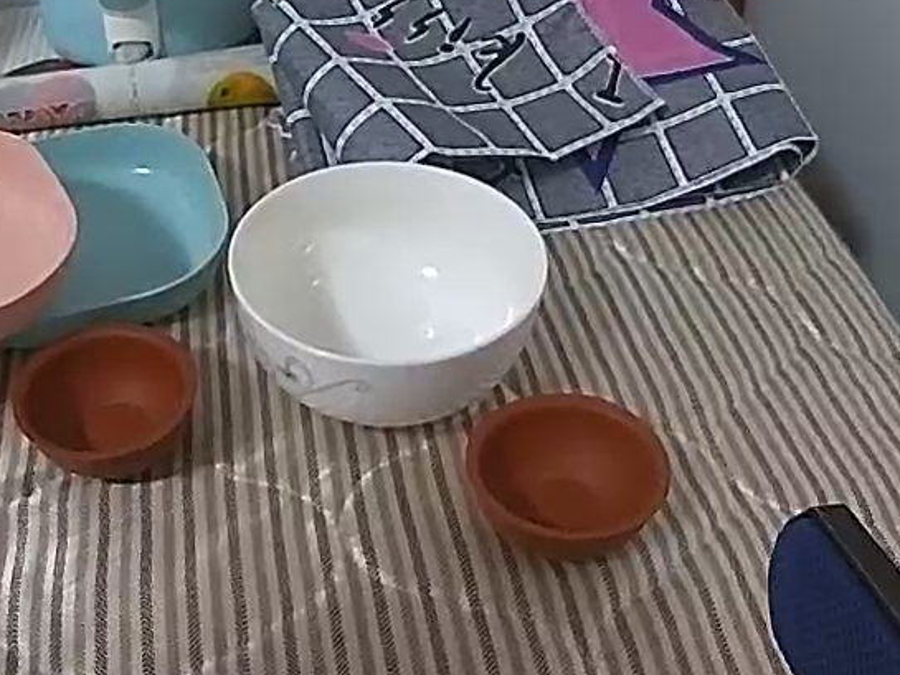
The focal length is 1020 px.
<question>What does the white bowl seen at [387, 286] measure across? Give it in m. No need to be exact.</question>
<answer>About 0.12m.</answer>
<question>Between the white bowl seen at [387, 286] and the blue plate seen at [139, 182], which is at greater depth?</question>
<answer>The blue plate is the farther one.</answer>
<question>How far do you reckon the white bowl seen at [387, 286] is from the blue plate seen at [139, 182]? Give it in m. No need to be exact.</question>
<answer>Around 0.15m, point to point.</answer>
